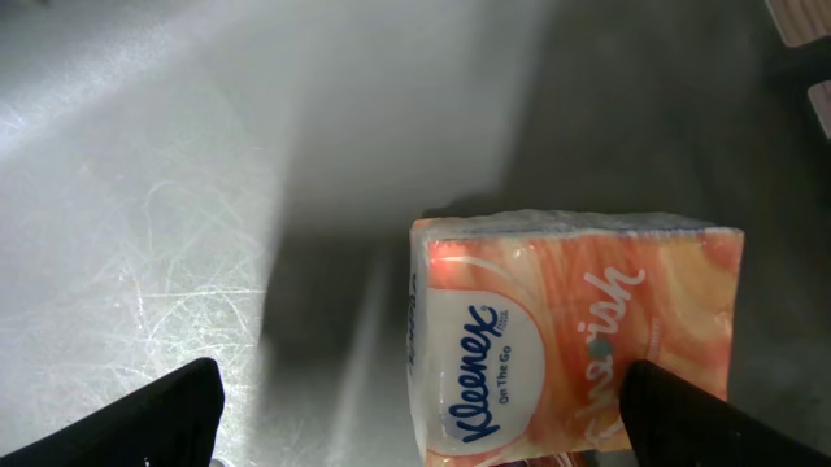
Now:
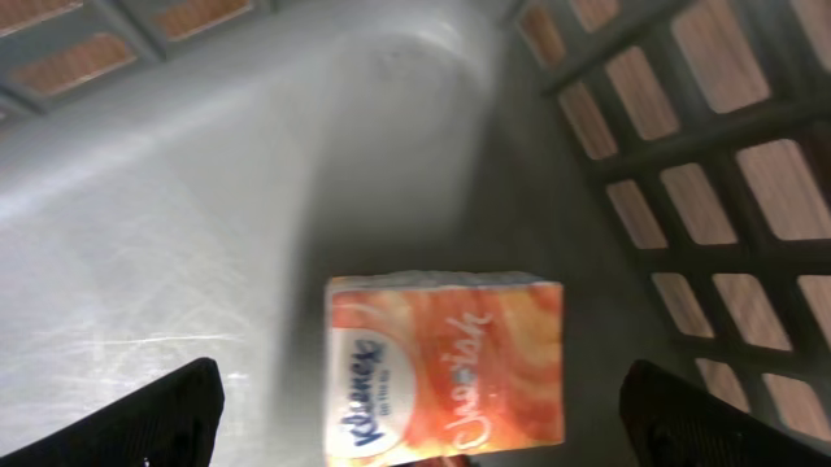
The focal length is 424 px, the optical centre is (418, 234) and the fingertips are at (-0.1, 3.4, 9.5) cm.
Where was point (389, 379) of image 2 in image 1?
[511, 357]
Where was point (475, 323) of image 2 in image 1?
[621, 282]
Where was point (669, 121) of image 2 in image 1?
out of view
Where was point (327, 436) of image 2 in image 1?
[420, 427]
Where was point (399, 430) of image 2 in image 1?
[521, 421]
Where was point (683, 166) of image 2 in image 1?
out of view
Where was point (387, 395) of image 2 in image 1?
[508, 378]
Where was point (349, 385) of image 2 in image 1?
[459, 366]
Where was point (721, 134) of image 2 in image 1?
out of view
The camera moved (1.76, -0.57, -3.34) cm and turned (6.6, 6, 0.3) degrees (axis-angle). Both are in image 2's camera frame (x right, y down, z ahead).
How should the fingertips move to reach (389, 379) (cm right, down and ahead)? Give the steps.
In image 1: (511, 357)
Lens distortion: small
Corrected for the turn = (511, 357) rotated by (-6.6, -6, -0.3) degrees = (469, 409)
Parallax in x = 469 - 389 = 80 px
Pixels from centre = 469 - 418 = 51 px
Depth = (focal length · move right - pixels from centre · move ahead) / parallax = (424 · 1.76 - 51 · (-3.34)) / 80 = (746.24 - (-170.34)) / 80 = 916.58 / 80 = 11.5 cm
Right of the camera = (x - centre x) · depth / focal length = (389 - 418) · 11.5 / 424 = -0.8 cm
Down from the camera = (y - centre y) · depth / focal length = (379 - 234) · 11.5 / 424 = 3.9 cm
From the fingertips = (right, down, depth) - fingertips = (-0.8, 3.9, 11.5) - (-0.1, 3.4, 9.5) = (-0.7, 0.5, 2.0) cm
Between the fingers? maybe
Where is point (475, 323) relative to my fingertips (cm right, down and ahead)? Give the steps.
In image 1: (621, 282)
Lens distortion: small
Corrected for the turn = (621, 282) rotated by (-6.6, -6, -0.3) degrees = (572, 328)
Parallax in x = 572 - 475 = 97 px
Pixels from centre = 572 - 418 = 154 px
Depth = (focal length · move right - pixels from centre · move ahead) / parallax = (424 · 1.76 - 154 · (-3.34)) / 97 = (746.24 - (-514.36)) / 97 = 1260.6 / 97 = 13.0 cm
Right of the camera = (x - centre x) · depth / focal length = (475 - 418) · 13.0 / 424 = 1.7 cm
Down from the camera = (y - centre y) · depth / focal length = (323 - 234) · 13.0 / 424 = 2.7 cm
From the fingertips = (right, down, depth) - fingertips = (1.7, 2.7, 13.0) - (-0.1, 3.4, 9.5) = (1.8, -0.7, 3.5) cm
Between the fingers? no
